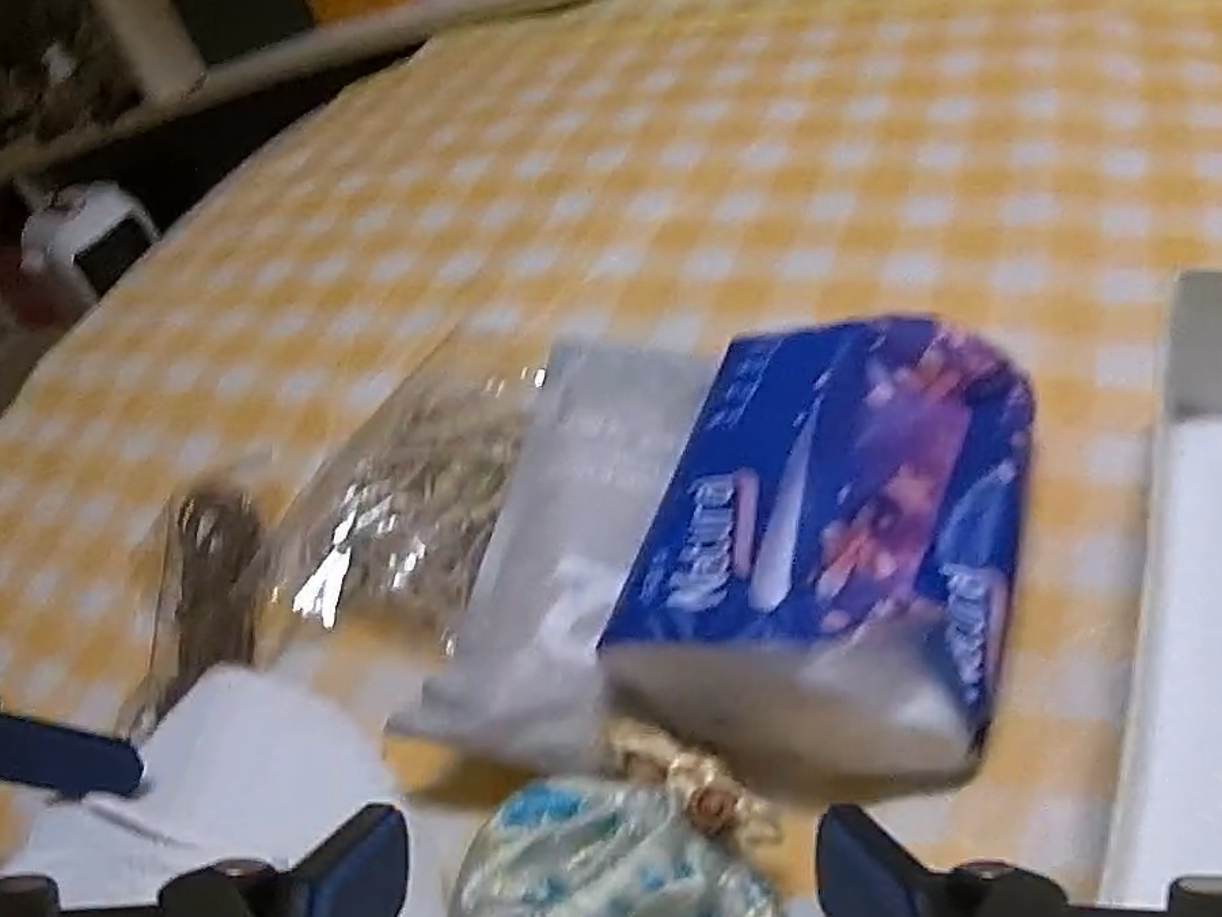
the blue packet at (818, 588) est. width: 0.090m
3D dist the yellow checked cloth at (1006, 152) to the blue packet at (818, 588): 0.254m
